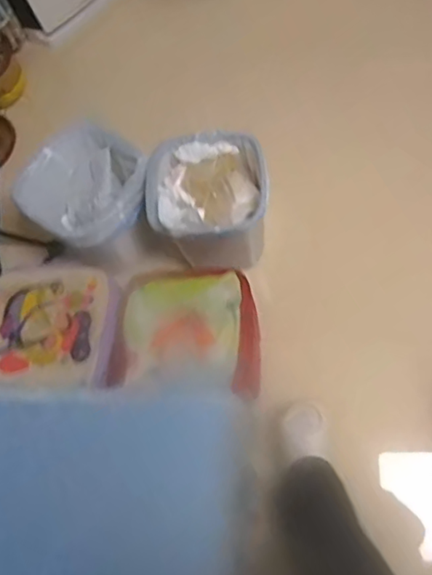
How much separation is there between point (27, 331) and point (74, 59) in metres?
1.02

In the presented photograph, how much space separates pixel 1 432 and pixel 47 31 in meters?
1.25

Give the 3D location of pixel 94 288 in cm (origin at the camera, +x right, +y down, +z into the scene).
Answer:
(-24.1, -0.7, 118.3)

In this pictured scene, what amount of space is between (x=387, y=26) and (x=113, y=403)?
144.4cm

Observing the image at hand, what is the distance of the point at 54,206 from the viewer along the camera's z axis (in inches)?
51.73

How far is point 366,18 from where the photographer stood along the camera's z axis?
1.70 m

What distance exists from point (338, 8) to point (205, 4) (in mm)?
452

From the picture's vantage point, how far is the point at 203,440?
951 mm

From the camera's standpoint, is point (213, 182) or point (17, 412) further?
point (213, 182)

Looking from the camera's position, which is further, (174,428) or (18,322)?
(18,322)

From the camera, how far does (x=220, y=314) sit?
43.56 inches

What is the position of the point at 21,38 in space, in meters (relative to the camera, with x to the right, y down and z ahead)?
(-0.584, -0.752, 1.653)

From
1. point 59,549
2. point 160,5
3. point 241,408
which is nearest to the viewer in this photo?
point 59,549

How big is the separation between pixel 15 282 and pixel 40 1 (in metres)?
0.92

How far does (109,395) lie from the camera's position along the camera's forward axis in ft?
3.29

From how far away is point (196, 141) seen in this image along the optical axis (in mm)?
1200

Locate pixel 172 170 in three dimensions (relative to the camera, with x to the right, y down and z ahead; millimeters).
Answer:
(-96, -264, 1232)

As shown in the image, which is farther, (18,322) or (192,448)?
(18,322)

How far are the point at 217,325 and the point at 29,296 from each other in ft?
1.28

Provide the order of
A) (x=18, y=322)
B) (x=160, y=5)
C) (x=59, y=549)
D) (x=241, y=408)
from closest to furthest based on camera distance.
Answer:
1. (x=59, y=549)
2. (x=241, y=408)
3. (x=18, y=322)
4. (x=160, y=5)

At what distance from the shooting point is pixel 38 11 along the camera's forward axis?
1.60 metres

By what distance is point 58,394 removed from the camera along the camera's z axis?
3.260 ft

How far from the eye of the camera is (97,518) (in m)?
0.88
